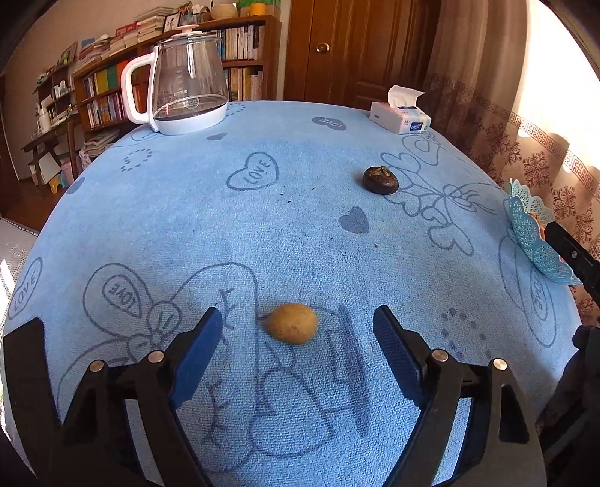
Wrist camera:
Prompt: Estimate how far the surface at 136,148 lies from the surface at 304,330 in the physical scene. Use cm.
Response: 37.1 centimeters

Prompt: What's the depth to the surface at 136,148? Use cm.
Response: 28.0 centimeters

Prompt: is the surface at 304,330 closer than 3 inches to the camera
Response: No

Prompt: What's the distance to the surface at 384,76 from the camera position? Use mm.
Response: 1010 millimeters

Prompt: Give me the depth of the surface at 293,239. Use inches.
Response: 7.5 inches

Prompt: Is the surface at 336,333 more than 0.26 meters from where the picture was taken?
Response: No

